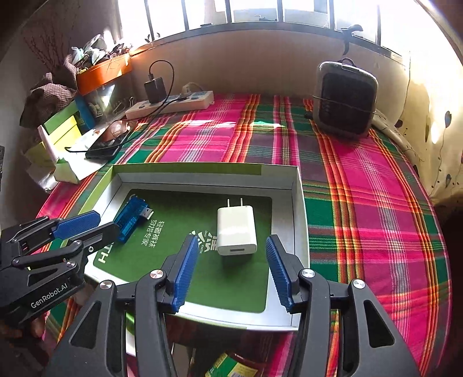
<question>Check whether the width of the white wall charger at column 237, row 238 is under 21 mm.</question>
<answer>no</answer>
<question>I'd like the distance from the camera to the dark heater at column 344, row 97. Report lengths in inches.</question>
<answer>I'd estimate 8.5 in.</answer>
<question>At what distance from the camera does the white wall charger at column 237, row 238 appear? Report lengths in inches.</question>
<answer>It's about 5.5 in away.</answer>
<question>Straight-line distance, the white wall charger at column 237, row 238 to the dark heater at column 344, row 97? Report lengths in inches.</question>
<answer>11.0 in</answer>
